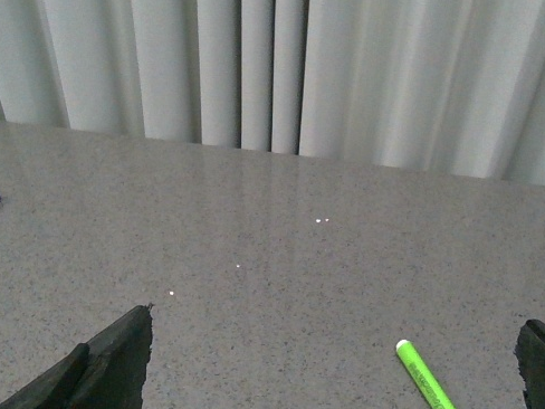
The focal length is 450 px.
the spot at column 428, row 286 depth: 0.452 m
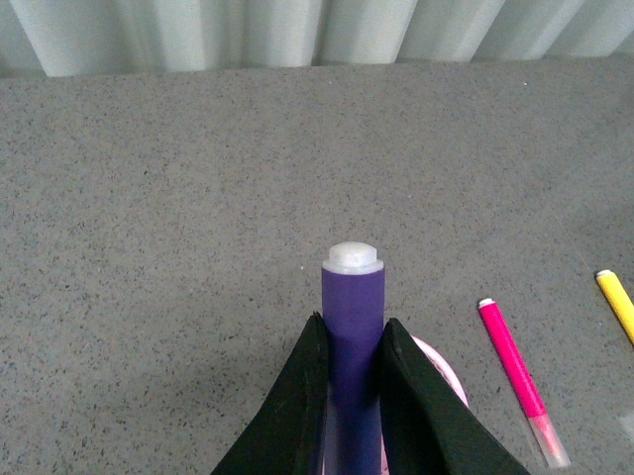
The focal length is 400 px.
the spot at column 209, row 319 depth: 0.302 m
